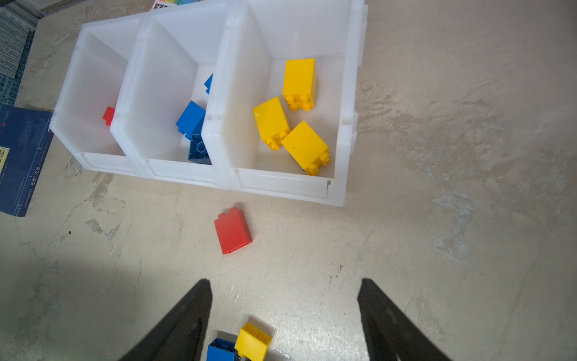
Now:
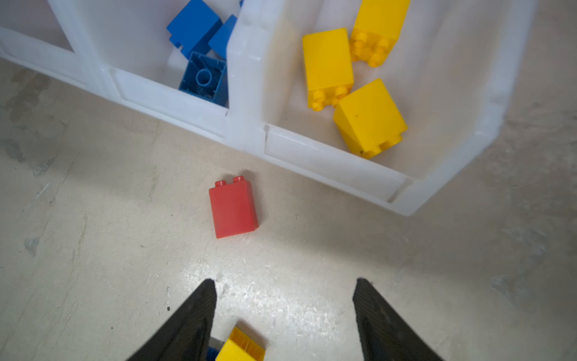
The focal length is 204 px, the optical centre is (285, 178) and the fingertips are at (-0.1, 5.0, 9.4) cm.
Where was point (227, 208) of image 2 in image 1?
[227, 232]
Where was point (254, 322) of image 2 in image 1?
[261, 315]
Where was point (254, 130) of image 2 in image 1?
[230, 174]
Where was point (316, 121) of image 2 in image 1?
[278, 156]
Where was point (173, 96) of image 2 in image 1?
[183, 166]
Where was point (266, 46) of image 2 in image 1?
[220, 128]
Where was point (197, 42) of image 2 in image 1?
[195, 127]
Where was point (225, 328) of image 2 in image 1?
[240, 325]
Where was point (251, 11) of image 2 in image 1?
[211, 111]
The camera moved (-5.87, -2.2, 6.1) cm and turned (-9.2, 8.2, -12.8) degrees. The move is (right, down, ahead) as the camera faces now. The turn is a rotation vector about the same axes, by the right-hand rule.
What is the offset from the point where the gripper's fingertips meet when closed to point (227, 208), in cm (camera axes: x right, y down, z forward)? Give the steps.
Match in image 1: (227, 232)
Lens distortion: small
Without the rotation = (227, 232) rotated by (9.2, -8.2, 12.8) degrees = (189, 183)
Disparity in x = 189 - 227 = -38 px
Pixels from centre = 189 - 285 = -96 px
Depth = (focal length · move right - pixels from centre · move ahead) / disparity = (204 · (-5.87) - (-96) · 6.1) / (-38) = (-1197.48 - (-585.6)) / (-38) = -611.88 / (-38) = 16.1 cm
Right of the camera ≈ -4.6 cm
Down from the camera ≈ 2.2 cm
From the fingertips = (right, down, depth) - fingertips = (-4.6, 2.2, 16.1) - (-0.1, 5.0, 9.4) = (-4.5, -2.8, 6.7) cm
Is that point where the fingertips would close? no
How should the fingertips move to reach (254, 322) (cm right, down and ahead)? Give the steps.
Match in image 1: (261, 315)
Lens distortion: small
Without the rotation = (261, 315) rotated by (9.2, -8.2, 12.8) degrees = (209, 265)
Disparity in y = 265 - 322 = -57 px
Pixels from centre = 265 - 178 = 87 px
Depth = (focal length · move down - pixels from centre · move ahead) / disparity = (204 · (-2.2) - 87 · 6.1) / (-57) = (-448.8 - 530.7) / (-57) = -979.5 / (-57) = 17.2 cm
Right of the camera ≈ -2.6 cm
Down from the camera ≈ 11.4 cm
From the fingertips = (right, down, depth) - fingertips = (-2.6, 11.4, 17.2) - (-0.1, 5.0, 9.4) = (-2.5, 6.4, 7.8) cm
Is that point where the fingertips would close? no
